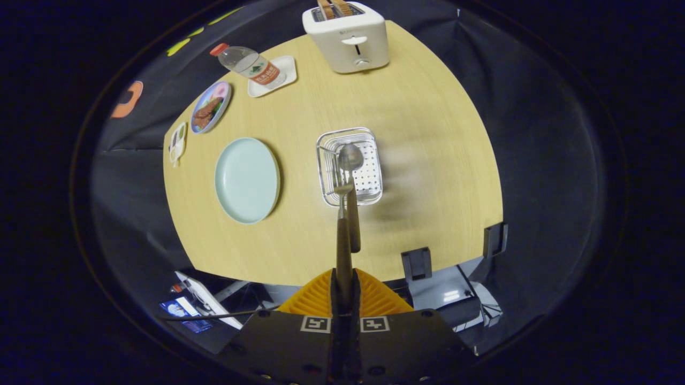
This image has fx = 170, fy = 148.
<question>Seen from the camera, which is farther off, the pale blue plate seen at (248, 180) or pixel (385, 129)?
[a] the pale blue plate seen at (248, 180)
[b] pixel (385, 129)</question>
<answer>a</answer>
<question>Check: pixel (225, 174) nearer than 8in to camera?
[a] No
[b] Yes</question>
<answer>a</answer>
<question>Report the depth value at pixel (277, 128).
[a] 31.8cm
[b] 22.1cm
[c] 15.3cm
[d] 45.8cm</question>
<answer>a</answer>
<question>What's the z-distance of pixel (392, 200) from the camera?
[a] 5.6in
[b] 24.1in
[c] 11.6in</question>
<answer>c</answer>
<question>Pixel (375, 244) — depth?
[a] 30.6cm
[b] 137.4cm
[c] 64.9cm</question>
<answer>a</answer>
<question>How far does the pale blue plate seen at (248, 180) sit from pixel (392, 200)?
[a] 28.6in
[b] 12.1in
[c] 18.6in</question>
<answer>b</answer>
